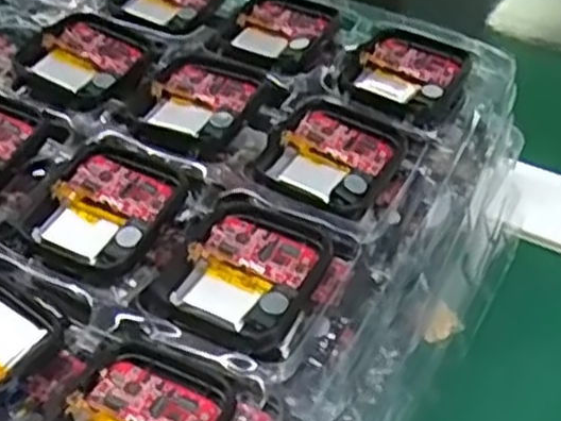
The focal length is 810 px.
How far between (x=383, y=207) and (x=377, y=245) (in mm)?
13

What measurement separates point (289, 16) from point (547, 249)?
0.439 feet

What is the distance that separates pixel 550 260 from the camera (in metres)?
0.31

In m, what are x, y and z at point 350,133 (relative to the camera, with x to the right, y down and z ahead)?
(0.023, -0.025, 0.265)

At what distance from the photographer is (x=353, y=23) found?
1.019ft

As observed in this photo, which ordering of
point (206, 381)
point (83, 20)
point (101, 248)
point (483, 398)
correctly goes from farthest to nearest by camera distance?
point (83, 20) > point (483, 398) > point (101, 248) > point (206, 381)

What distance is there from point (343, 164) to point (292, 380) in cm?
7.9

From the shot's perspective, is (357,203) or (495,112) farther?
(495,112)

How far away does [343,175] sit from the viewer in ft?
0.82

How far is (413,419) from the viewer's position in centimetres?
25.6

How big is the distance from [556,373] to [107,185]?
158 mm

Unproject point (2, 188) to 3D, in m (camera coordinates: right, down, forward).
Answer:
(-0.086, -0.007, 0.247)

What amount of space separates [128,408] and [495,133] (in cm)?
16.4

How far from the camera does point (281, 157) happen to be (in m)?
0.26

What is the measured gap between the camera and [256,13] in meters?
0.32

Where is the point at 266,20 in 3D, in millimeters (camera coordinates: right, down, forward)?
(-6, -73, 314)

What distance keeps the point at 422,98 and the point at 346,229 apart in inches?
2.88

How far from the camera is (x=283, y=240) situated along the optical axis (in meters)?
0.23

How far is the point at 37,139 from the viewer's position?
0.833 feet

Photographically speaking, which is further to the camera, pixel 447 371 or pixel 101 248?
pixel 447 371

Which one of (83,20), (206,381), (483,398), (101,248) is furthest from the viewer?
(83,20)

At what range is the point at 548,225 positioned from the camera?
0.32m

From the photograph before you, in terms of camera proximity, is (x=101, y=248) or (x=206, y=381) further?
(x=101, y=248)
